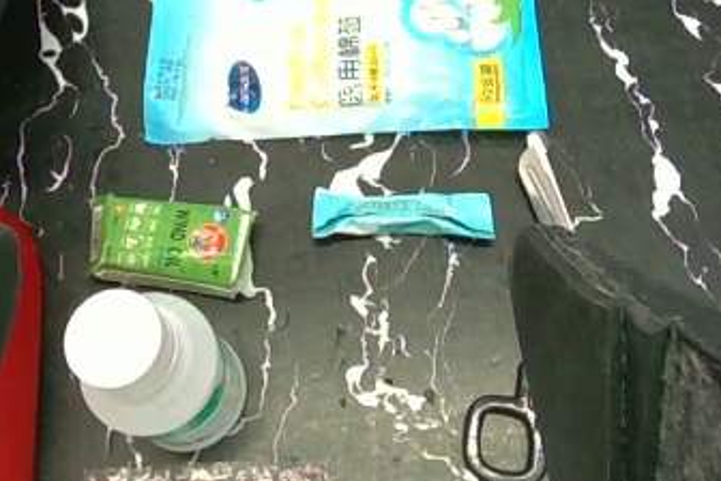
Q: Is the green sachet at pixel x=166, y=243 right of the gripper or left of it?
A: left
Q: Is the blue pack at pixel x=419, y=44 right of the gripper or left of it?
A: right
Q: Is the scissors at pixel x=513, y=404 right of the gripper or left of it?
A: right
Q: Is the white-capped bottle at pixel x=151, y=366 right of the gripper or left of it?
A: left
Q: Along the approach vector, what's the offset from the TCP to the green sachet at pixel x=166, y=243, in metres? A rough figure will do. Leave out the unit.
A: 0.10
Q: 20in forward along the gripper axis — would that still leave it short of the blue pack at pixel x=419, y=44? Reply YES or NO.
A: NO
